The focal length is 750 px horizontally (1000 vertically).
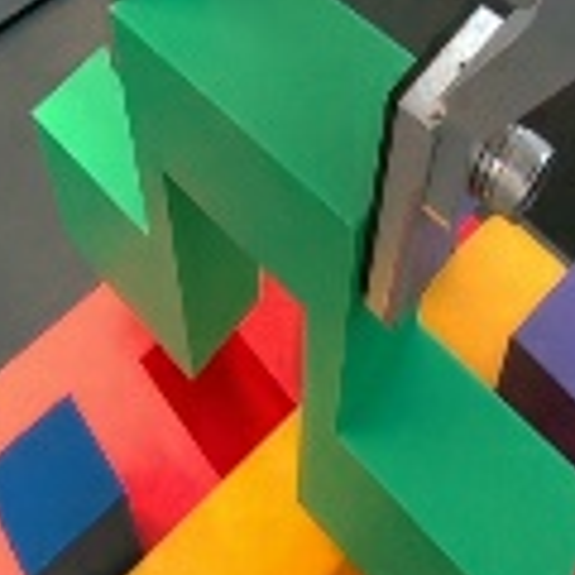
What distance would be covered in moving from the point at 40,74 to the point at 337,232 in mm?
354

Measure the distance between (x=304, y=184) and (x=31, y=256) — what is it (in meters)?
0.276

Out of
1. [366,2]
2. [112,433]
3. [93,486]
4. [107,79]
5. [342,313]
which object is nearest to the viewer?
[342,313]

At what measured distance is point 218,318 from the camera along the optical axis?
222mm

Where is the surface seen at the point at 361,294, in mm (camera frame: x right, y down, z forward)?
(14, 1, 142)

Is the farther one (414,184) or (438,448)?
(438,448)

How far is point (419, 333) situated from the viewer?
0.599 feet

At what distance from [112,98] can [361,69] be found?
0.101 meters

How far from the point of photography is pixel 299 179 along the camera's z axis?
0.425 feet

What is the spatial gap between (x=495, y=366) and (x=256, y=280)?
7.9 centimetres

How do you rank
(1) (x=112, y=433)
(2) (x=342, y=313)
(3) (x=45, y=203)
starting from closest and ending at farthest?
(2) (x=342, y=313) → (1) (x=112, y=433) → (3) (x=45, y=203)

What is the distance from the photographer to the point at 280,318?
285 mm

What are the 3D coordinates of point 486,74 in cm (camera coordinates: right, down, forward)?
(2.7, -2.2, 10.5)

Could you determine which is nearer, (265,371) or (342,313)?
(342,313)

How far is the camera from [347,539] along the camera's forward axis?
197 mm

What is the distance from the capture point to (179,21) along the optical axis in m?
0.148

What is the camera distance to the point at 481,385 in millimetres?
177

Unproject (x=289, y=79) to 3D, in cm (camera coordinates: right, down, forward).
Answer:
(0.0, -2.9, 14.1)

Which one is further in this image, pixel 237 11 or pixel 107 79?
pixel 107 79

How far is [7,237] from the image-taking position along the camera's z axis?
377 millimetres

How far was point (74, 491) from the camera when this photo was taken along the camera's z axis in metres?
0.192

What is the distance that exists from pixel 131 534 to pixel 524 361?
11.6cm

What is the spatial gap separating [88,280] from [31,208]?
52 millimetres
